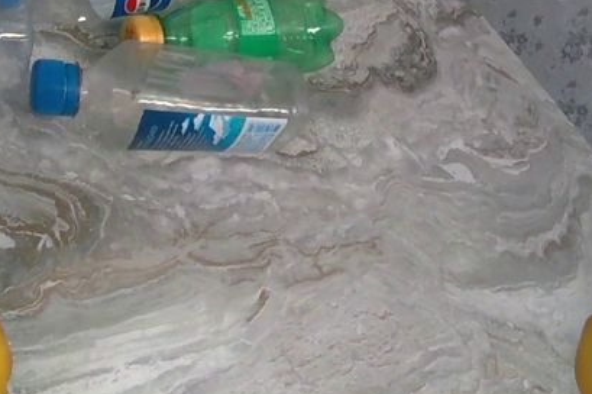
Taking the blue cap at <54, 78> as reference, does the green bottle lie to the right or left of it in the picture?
Right.

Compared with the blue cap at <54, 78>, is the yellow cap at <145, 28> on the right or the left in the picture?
Right.

